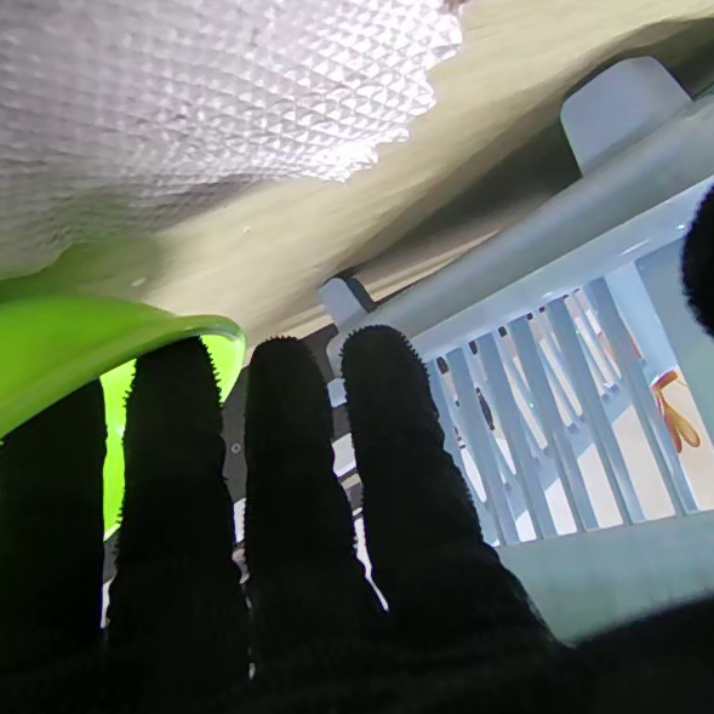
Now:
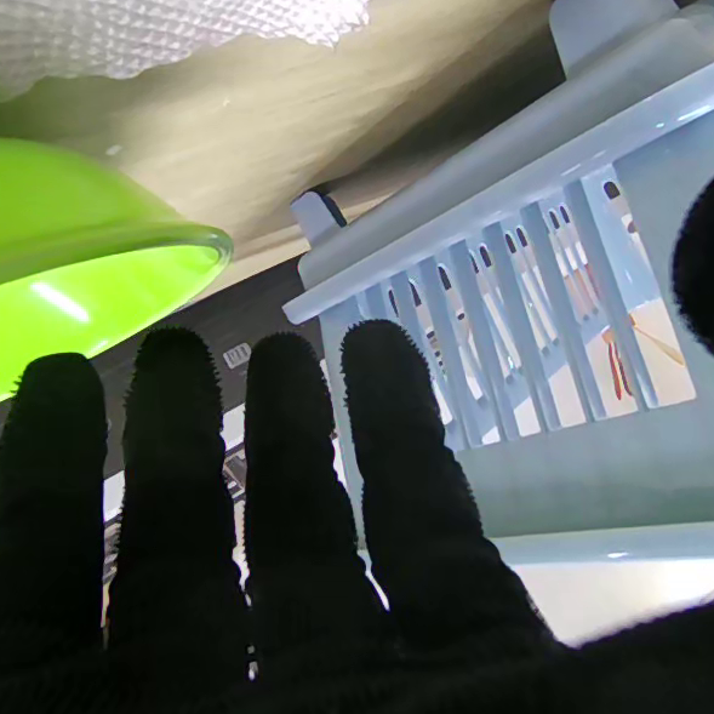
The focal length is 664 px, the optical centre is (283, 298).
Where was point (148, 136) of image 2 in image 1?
[172, 265]
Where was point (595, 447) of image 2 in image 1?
[635, 549]
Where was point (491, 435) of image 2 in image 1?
[529, 532]
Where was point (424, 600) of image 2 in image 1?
on the gripper
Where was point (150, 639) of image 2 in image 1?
on the gripper
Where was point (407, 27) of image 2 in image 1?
[420, 144]
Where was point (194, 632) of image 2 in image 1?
on the gripper
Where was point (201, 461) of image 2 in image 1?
on the gripper
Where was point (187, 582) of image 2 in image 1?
on the gripper
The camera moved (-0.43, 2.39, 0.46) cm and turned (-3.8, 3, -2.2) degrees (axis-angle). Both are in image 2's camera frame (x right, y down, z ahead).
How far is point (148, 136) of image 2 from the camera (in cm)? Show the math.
In image 1: (172, 265)
Lens distortion: small
Without the rotation = (172, 265) rotated by (3.8, -3, 2.2) degrees = (137, 215)
Parallax in y = 215 − 136 = 79 px
Pixels from centre = 215 − 298 = -83 px
Depth = (focal length × move down − pixels from centre × move ahead) ÷ parallax = (664 × 2.39 − (-83) × 0.46) ÷ 79 = (1586.96 − (-38.18)) ÷ 79 = 1625.14 ÷ 79 = 20.6 cm
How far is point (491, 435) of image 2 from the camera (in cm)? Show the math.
In image 1: (529, 532)
Lens distortion: small
Without the rotation = (529, 532) rotated by (3.8, -3, 2.2) degrees = (478, 488)
Parallax in y = 488 − 435 = 53 px
Pixels from centre = 488 − 298 = 190 px
Depth = (focal length × move down − pixels from centre × move ahead) ÷ parallax = (664 × 2.39 − 190 × 0.46) ÷ 53 = (1586.96 − 87.4) ÷ 53 = 1499.56 ÷ 53 = 28.3 cm
